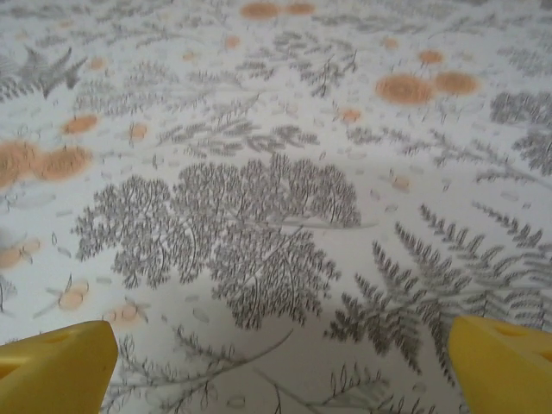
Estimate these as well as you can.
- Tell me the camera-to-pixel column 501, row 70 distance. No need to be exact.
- 263 mm
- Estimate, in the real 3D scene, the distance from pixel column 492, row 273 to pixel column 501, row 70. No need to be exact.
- 189 mm
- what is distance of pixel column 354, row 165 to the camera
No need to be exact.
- 205 mm
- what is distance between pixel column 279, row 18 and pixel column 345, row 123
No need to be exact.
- 169 mm
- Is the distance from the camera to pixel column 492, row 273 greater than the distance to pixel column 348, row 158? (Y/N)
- N
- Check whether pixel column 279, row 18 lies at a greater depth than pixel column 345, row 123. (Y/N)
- Y
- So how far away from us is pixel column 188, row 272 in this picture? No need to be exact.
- 165 mm
